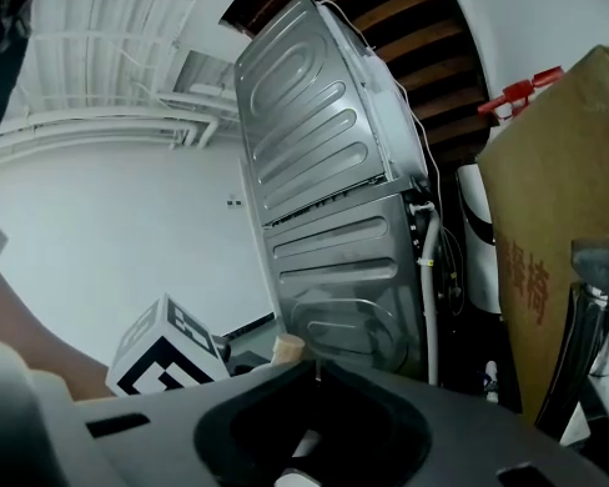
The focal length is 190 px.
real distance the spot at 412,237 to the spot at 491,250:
0.692 m
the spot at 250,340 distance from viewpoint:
1.976 m
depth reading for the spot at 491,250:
0.642 m
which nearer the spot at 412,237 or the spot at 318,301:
the spot at 412,237
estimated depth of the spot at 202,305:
1.734 m
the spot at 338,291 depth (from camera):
0.491 m
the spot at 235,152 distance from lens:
2.306 m
